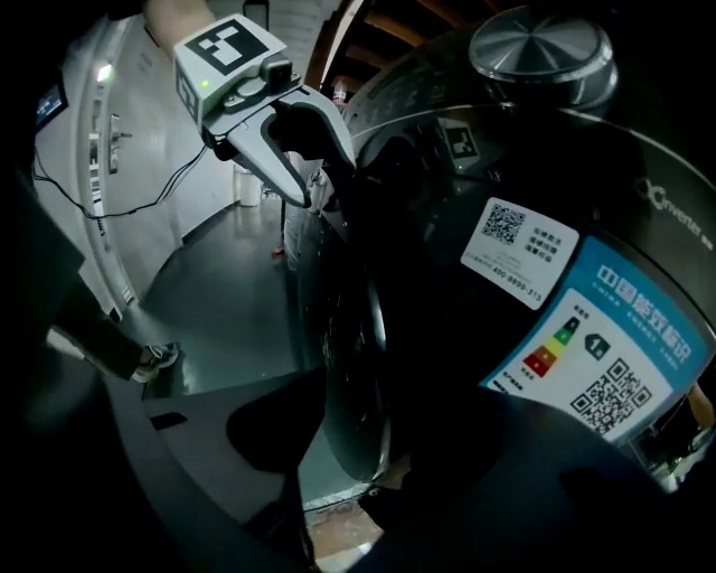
### Need to know the nearer one: the spot at pixel x=273, y=151 or the spot at pixel x=234, y=249.
spot at pixel x=273, y=151

### From the camera, how far is the spot at pixel x=278, y=268? I need it in cm. Round it.
134

### Depth reading at the spot at pixel x=511, y=287? I need it in cm. Round it.
6

### From where the camera sits, does the spot at pixel x=269, y=147 lie nearer than the spot at pixel x=213, y=214?
yes

### Estimate the real-world distance between the spot at pixel x=269, y=147 and the spot at pixel x=278, y=268. I need it in cm. Round it.
139

### How far back from the lens is the spot at pixel x=245, y=188? I need it in cm. Round it.
299

### How far is the spot at pixel x=245, y=188 from the spot at pixel x=273, y=151? I need it in cm. Round it.
432

